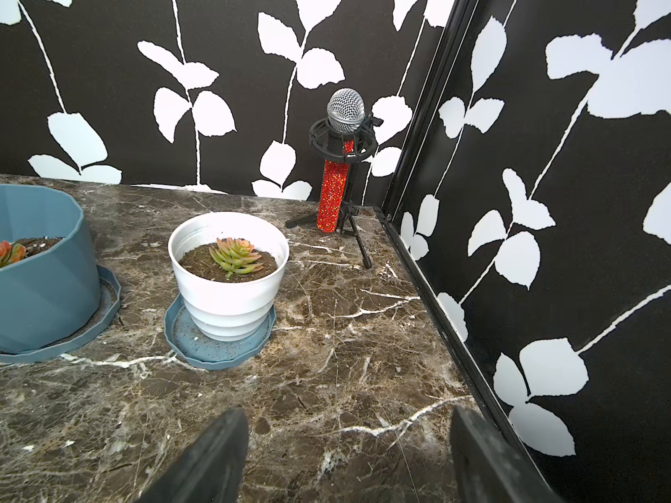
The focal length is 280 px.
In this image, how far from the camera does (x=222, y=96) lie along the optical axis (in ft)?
1.80

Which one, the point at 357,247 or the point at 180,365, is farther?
the point at 357,247

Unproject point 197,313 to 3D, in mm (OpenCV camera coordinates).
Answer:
(-155, 66, 324)

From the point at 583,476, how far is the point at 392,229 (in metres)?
0.55

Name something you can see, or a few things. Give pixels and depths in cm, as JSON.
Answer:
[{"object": "red glittered microphone", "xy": [331, 191], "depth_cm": 47.7}]

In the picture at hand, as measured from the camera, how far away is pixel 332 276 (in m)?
0.51

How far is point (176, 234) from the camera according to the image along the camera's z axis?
32.4 cm

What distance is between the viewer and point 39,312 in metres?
0.28

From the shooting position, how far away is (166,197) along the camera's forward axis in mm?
573

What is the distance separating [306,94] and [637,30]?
48.2 cm

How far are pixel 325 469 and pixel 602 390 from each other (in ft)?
1.10

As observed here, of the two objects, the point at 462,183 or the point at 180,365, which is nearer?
the point at 180,365

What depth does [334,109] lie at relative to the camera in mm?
384

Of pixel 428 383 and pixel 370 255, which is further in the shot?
pixel 370 255

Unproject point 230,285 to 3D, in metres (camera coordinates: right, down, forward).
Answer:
(-0.105, 0.032, 0.286)

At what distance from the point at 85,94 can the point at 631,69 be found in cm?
78.3

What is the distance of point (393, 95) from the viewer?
62.0cm

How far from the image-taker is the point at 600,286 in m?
0.33
